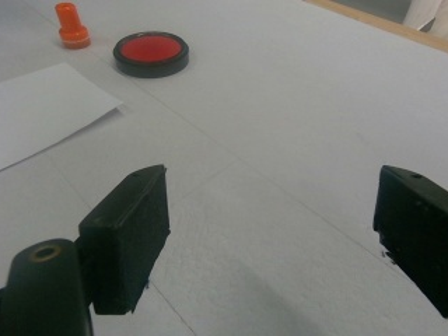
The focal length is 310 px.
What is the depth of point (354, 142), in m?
0.225
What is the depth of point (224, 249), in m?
0.160
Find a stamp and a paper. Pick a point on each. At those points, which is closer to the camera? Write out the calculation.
Stamp: pixel (72, 25), depth ≈ 28.7 cm
Paper: pixel (14, 118), depth ≈ 22.2 cm
Comparison: 22.2 < 28.7
Closer: paper
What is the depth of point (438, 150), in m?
0.225
